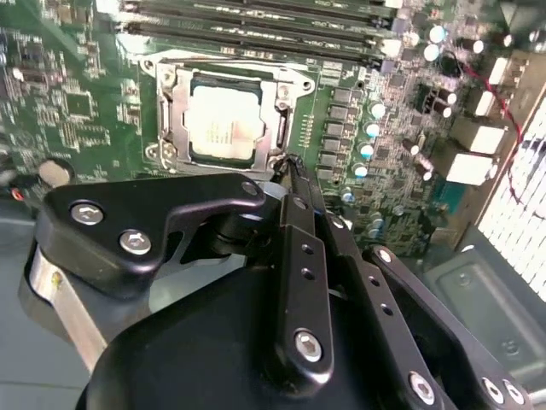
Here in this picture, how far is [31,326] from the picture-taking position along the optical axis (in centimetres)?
17.8

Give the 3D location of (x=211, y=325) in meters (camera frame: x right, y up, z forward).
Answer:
(-0.012, -0.025, 0.068)

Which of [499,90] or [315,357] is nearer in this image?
[315,357]

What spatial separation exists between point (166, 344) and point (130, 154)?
0.194 metres

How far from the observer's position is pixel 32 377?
15.5 centimetres

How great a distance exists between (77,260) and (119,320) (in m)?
0.015

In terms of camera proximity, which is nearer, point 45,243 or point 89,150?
point 45,243

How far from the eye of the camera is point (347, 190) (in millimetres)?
238

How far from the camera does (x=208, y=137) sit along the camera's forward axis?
21.4 cm

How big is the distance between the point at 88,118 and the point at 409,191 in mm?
224

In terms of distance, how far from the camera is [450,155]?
8.07 inches

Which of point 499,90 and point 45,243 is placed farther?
point 499,90

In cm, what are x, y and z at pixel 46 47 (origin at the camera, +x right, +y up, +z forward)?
(-13.2, 9.0, 19.5)

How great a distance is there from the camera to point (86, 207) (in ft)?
0.247

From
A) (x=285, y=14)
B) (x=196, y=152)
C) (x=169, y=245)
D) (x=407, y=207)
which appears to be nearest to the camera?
(x=169, y=245)

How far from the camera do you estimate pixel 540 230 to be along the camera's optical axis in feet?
0.539

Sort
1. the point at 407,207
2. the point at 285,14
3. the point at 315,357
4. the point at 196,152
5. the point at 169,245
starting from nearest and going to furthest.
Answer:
1. the point at 315,357
2. the point at 169,245
3. the point at 285,14
4. the point at 196,152
5. the point at 407,207

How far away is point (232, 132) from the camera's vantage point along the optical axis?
21.2cm

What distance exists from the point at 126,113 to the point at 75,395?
0.516 feet

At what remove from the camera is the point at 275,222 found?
4.53 inches

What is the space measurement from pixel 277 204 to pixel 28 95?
0.188 metres

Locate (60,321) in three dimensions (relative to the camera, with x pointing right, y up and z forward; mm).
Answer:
(-50, -28, 80)

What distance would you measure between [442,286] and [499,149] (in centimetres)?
8.7
